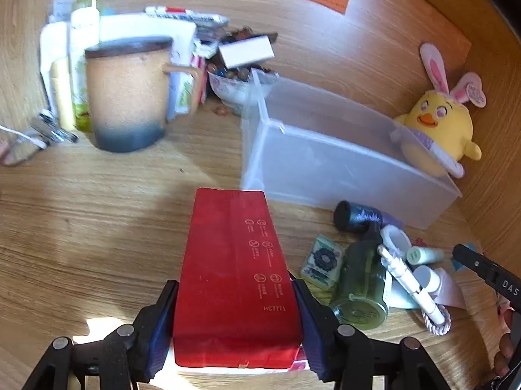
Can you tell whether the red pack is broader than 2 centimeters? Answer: yes
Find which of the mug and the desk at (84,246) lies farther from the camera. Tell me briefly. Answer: The mug, I'd say.
